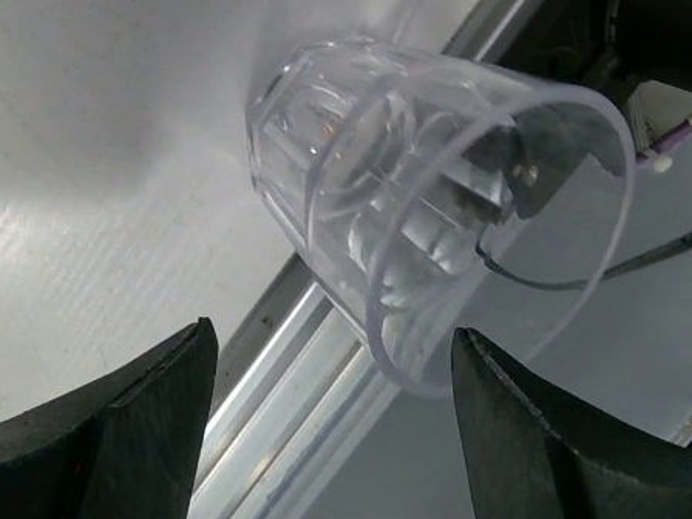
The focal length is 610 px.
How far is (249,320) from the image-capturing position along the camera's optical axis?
230 millimetres

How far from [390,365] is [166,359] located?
2.03 inches

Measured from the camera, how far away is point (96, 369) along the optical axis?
0.206 meters

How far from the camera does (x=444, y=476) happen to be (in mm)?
368

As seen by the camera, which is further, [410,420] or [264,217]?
[410,420]

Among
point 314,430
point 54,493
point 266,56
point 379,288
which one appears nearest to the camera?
point 54,493

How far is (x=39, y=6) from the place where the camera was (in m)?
0.146

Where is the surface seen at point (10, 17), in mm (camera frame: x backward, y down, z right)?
(-144, -58, -80)

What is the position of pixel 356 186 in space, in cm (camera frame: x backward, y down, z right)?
(-14.3, -1.7, 0.2)

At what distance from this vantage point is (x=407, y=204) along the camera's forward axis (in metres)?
0.126

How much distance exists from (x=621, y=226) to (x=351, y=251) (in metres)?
0.077

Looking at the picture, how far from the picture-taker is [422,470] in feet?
1.149

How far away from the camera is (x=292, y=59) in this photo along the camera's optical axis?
18.5cm

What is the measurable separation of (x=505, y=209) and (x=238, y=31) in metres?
0.092

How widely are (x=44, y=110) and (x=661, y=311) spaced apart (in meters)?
0.406

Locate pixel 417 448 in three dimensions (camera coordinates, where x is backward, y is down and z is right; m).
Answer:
(-0.335, 0.106, 0.040)

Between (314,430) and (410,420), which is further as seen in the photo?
(410,420)

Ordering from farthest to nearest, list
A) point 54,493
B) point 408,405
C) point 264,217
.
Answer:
point 408,405
point 264,217
point 54,493

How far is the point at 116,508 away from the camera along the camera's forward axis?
0.092 meters

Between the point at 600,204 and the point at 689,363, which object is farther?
the point at 689,363

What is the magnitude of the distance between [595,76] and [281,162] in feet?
0.476

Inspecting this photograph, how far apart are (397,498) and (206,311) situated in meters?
0.198

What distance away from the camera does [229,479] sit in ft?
0.877
